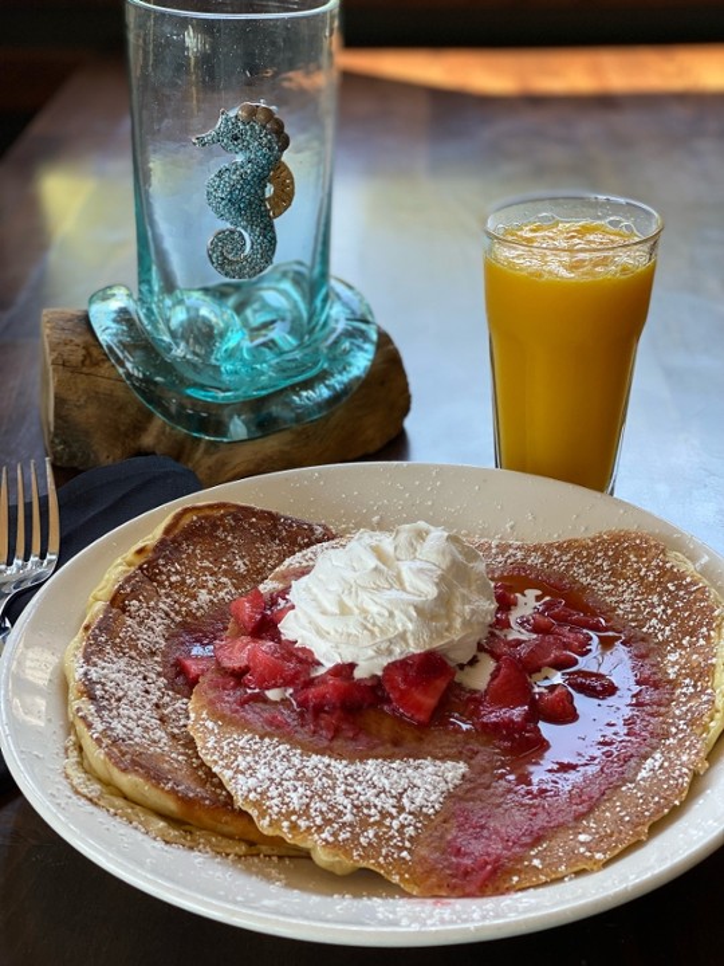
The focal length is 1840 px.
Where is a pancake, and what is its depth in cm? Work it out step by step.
Location: (148, 679)
Endpoints: (134, 821), (204, 505)
Size in pixels = √((204 − 134)² + (821 − 505)²) = 324 px
Physical size ≈ 12.1 cm
Distance from the camera = focal length × physical size / size in pixels = 1840 × 12.1 / 324 = 68.7 cm
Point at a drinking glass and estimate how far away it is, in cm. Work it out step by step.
Location: (565, 329)
Endpoints: (554, 476), (575, 195)
Size in pixels = √((575 − 554)² + (476 − 195)²) = 282 px
Physical size ≈ 12.7 cm
Distance from the camera = focal length × physical size / size in pixels = 1840 × 12.7 / 282 = 82.9 cm
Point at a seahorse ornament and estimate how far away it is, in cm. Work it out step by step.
Location: (248, 189)
Endpoints: (242, 278), (254, 103)
Size in pixels = √((254 − 242)² + (278 − 103)²) = 175 px
Physical size ≈ 8.0 cm
Distance from the camera = focal length × physical size / size in pixels = 1840 × 8.0 / 175 = 84.1 cm
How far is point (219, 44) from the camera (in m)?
0.829
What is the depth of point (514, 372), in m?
0.844
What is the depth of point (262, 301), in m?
0.923
